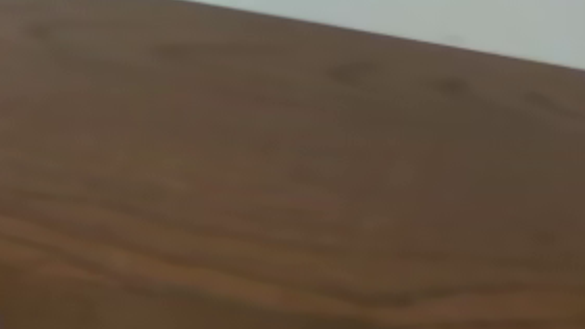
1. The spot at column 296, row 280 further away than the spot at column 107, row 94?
no
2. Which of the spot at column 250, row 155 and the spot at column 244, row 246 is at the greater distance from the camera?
the spot at column 250, row 155
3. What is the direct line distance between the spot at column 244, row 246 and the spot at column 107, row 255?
~6.9 centimetres
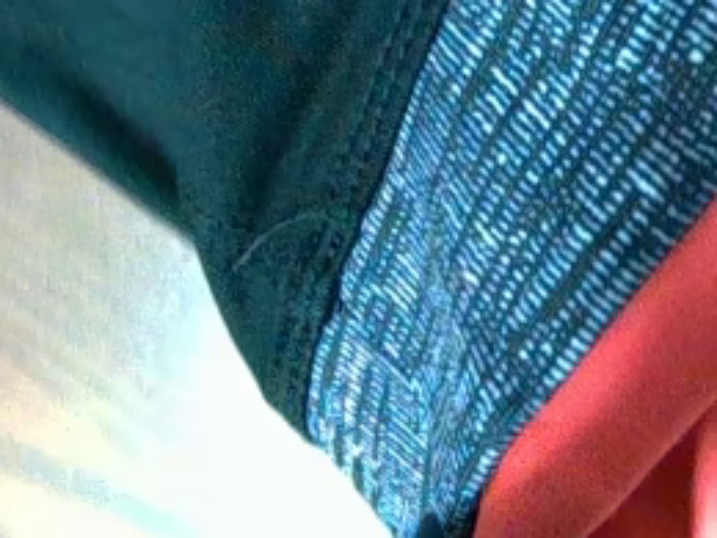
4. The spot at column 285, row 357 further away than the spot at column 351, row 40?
yes
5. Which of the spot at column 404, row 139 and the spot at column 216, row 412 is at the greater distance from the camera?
the spot at column 216, row 412
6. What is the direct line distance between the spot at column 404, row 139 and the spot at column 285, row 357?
~5.0 centimetres
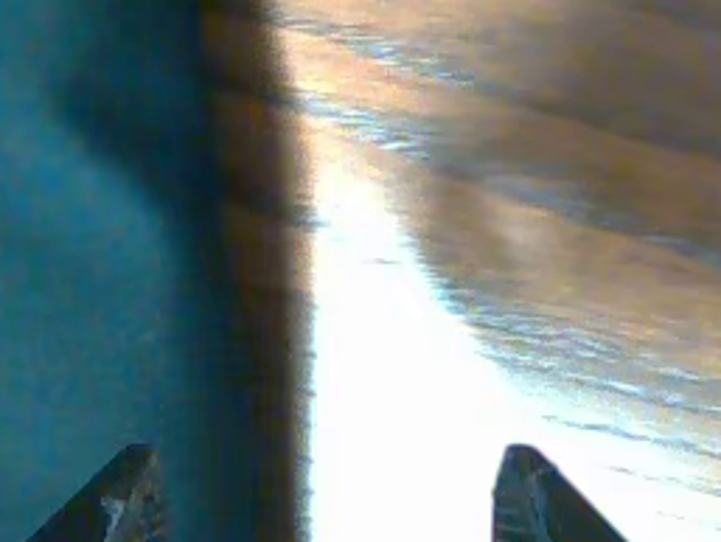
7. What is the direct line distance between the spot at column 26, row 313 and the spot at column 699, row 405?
~10.7 centimetres
